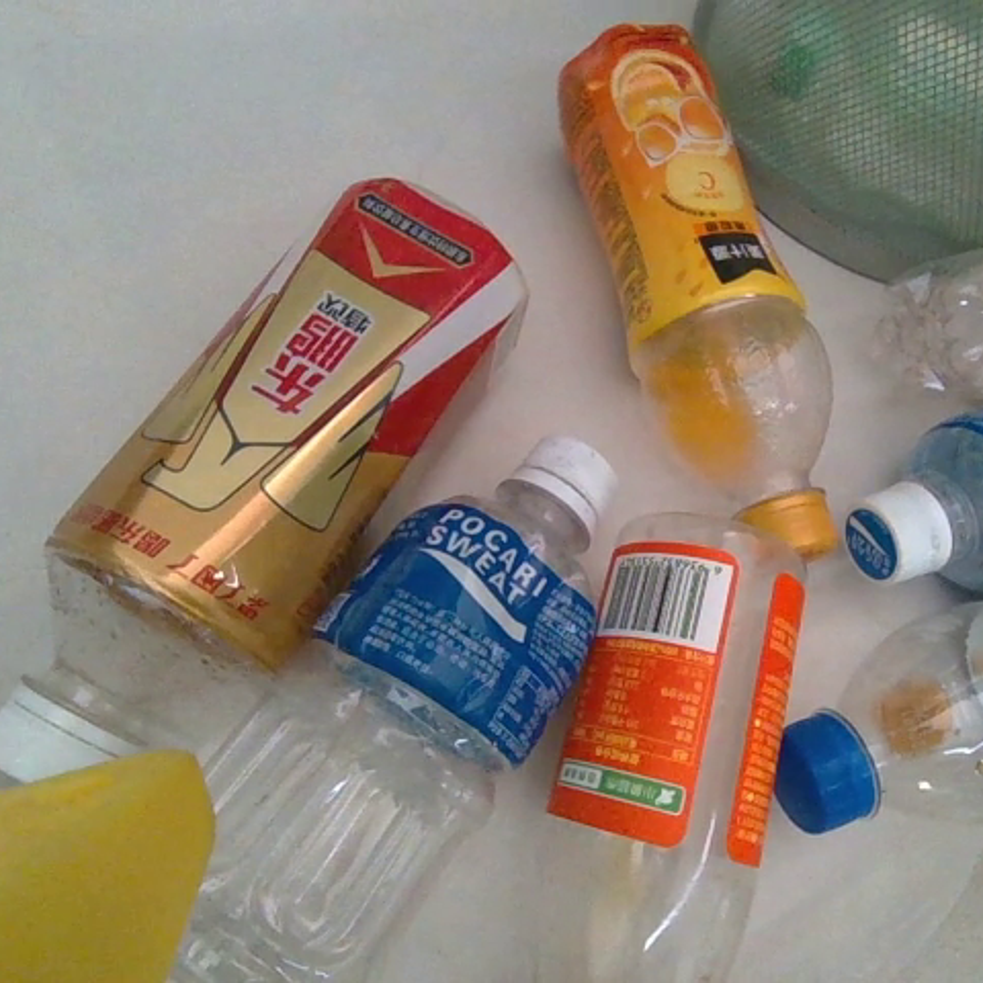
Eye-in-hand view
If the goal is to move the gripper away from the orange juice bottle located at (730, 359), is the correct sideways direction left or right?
Left
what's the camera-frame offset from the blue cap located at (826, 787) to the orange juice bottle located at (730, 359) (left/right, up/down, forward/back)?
0.020 m to the left, 0.122 m up and 0.040 m forward
